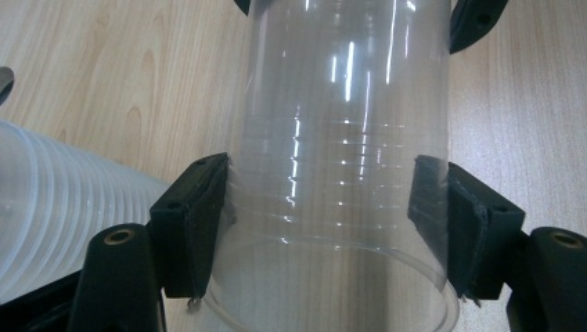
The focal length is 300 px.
- true distance pixel 31,199 to pixel 464,144: 18.7 cm
- true distance pixel 188,275 to pixel 173,101: 16.9 cm
- pixel 31,199 distance from viewpoint: 10.0 cm
